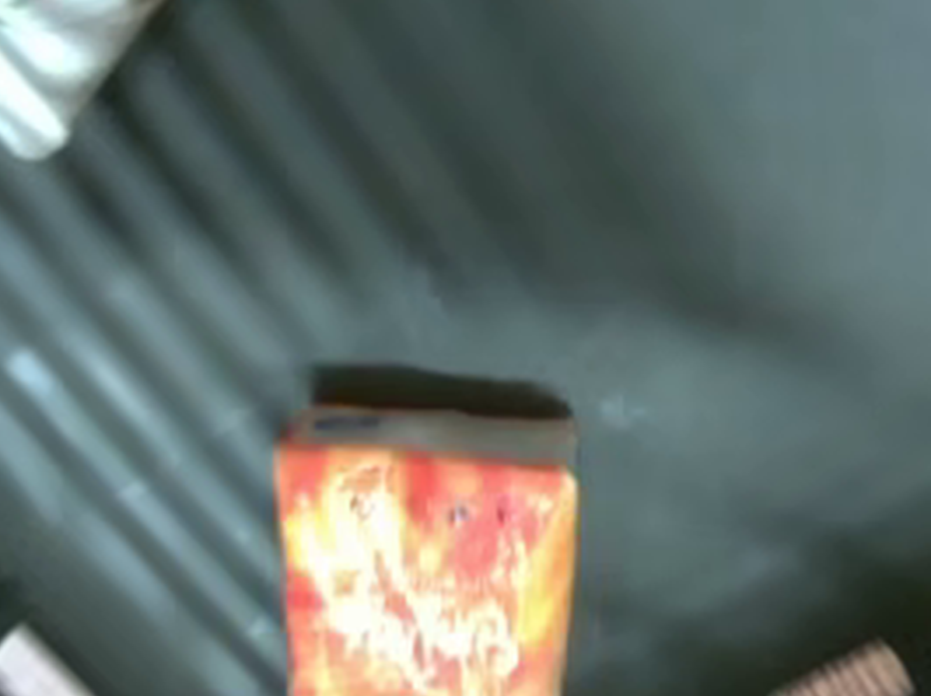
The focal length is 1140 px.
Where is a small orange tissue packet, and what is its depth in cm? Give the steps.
Pixel: (428, 498)
Edge pixels: (288, 612), (568, 612)
Size in the image = 568 - 288 = 280 px
Actual size ≈ 4.9 cm
Depth = focal length × actual size / size in the image = 1140 × 4.9 / 280 = 19.9 cm
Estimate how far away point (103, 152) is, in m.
0.195
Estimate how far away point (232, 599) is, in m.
0.233
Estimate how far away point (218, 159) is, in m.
0.195
